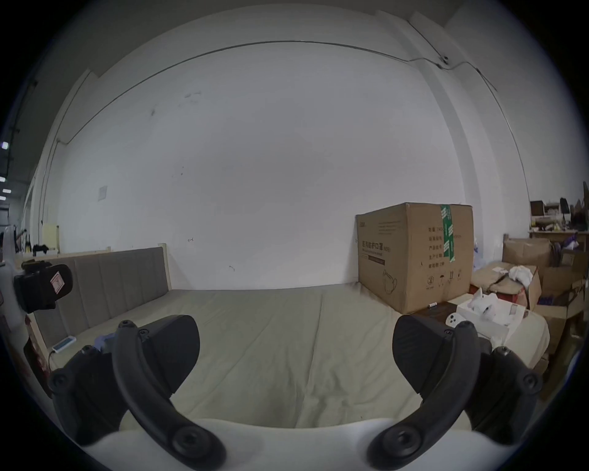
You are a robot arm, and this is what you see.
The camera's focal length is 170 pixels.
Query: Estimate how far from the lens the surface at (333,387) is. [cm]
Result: approximately 31.7 centimeters
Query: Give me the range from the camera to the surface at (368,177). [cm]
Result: approximately 123.6 centimeters
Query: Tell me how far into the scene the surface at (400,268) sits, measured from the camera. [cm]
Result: approximately 69.2 centimeters
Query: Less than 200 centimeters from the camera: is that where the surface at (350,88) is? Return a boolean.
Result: true
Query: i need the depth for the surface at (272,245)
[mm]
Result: approximately 1219 millimeters
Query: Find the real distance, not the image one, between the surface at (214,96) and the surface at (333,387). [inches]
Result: approximately 82.1 inches
